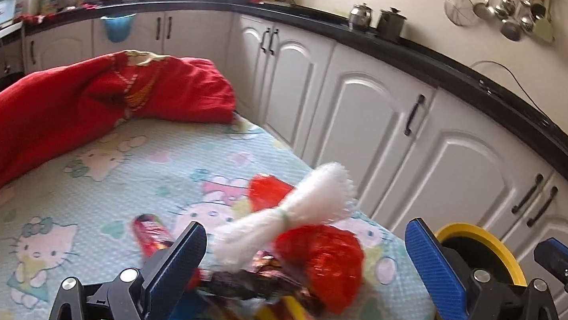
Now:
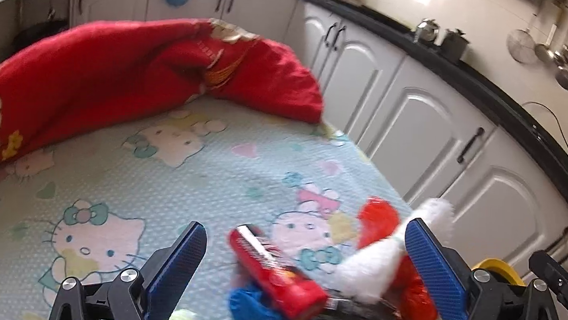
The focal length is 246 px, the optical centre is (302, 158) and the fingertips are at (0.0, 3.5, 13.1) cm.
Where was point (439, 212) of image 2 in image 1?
[327, 177]
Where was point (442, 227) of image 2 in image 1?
[336, 193]
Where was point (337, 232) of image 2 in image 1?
[241, 216]
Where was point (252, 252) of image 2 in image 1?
[146, 240]
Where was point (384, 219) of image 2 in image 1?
[269, 193]
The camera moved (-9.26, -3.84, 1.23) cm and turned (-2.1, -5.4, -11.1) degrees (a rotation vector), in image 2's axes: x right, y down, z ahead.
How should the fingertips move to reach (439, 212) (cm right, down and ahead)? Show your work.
Match in image 1: (327, 177)
Lens distortion: too large to triangulate
Depth by eye ≈ 21.0 cm
Right of the camera ≈ 13.4 cm
Down from the camera ≈ 5.3 cm
Offset = (right, down, depth) - fingertips = (13.4, 5.3, 21.0) - (0.0, 3.5, 13.1) = (13.4, 1.8, 7.9) cm
Would the fingertips close on that exact spot? no
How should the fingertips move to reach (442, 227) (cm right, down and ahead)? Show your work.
Match in image 1: (336, 193)
Lens distortion: too large to triangulate
Depth by eye ≈ 20.6 cm
Right of the camera ≈ 13.7 cm
Down from the camera ≈ 6.8 cm
Offset = (right, down, depth) - fingertips = (13.7, 6.8, 20.6) - (0.0, 3.5, 13.1) = (13.7, 3.3, 7.5) cm
Would the fingertips close on that exact spot? no
